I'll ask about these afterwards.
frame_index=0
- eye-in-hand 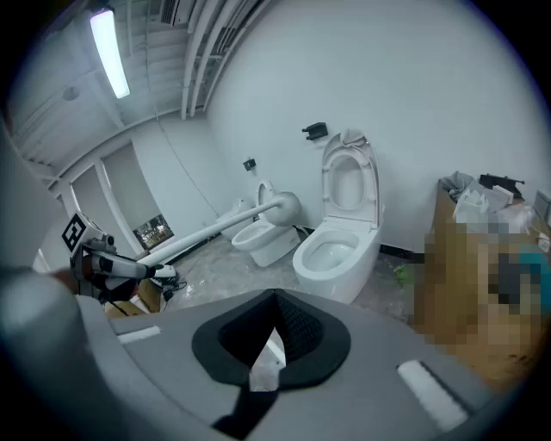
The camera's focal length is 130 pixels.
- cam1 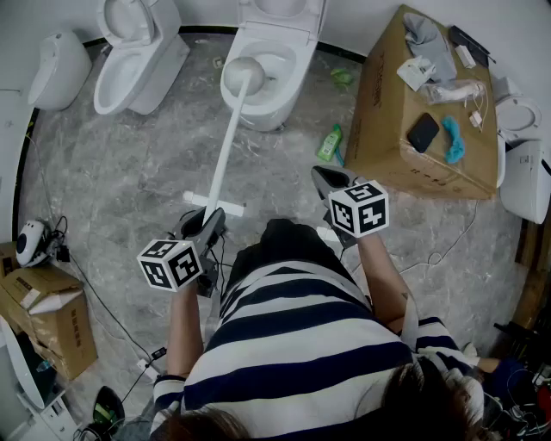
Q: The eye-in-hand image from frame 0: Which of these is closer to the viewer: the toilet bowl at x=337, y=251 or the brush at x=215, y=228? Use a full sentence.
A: In the comparison between the toilet bowl at x=337, y=251 and the brush at x=215, y=228, the closer to the camera is the brush.
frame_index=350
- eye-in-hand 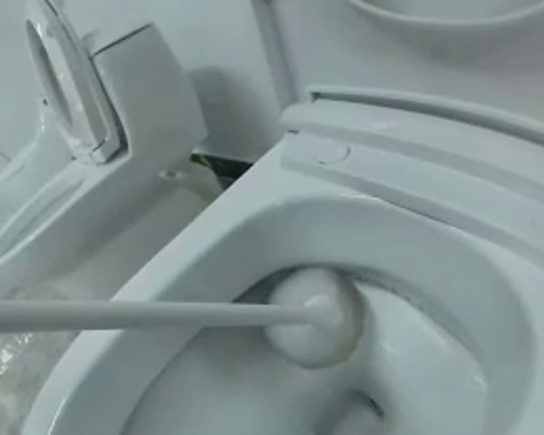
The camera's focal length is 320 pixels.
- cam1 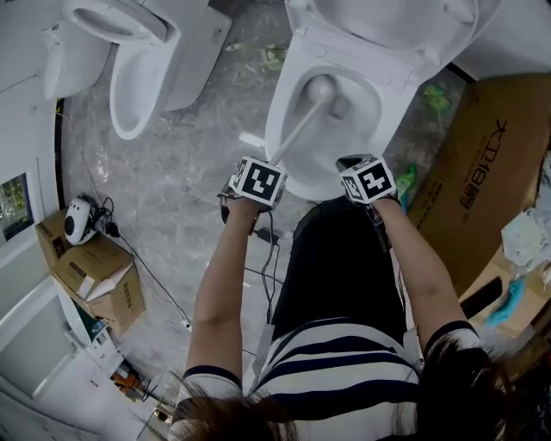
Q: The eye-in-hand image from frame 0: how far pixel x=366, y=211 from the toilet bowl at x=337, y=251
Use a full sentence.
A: As the crow flies, pixel x=366, y=211 to the toilet bowl at x=337, y=251 is 337 mm.
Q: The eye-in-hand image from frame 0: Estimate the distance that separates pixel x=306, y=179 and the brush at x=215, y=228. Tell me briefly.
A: Straight-line distance, pixel x=306, y=179 to the brush at x=215, y=228: 1191 mm.
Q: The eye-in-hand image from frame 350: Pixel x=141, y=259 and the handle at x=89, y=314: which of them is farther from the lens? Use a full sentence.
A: Seen from the camera, of pixel x=141, y=259 and the handle at x=89, y=314 the further one is pixel x=141, y=259.
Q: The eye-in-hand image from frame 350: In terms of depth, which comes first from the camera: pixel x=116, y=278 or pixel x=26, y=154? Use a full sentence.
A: From the camera's viewpoint, the closer of pixel x=116, y=278 and pixel x=26, y=154 is pixel x=116, y=278.
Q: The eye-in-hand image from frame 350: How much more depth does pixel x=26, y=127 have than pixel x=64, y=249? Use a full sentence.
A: The range offset of pixel x=26, y=127 beyond pixel x=64, y=249 is 1249 mm.
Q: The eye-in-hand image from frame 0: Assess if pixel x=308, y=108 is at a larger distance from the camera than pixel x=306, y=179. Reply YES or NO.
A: NO.
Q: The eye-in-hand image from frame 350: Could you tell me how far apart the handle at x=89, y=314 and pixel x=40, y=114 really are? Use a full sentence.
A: The distance from the handle at x=89, y=314 to pixel x=40, y=114 is 1676 mm.
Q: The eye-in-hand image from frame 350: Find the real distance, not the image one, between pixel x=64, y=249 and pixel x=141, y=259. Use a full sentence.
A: Between pixel x=64, y=249 and pixel x=141, y=259, the distance is 242 mm.
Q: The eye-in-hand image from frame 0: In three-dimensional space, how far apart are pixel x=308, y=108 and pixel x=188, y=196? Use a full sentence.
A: Measured point to point, pixel x=308, y=108 and pixel x=188, y=196 are 2525 mm apart.
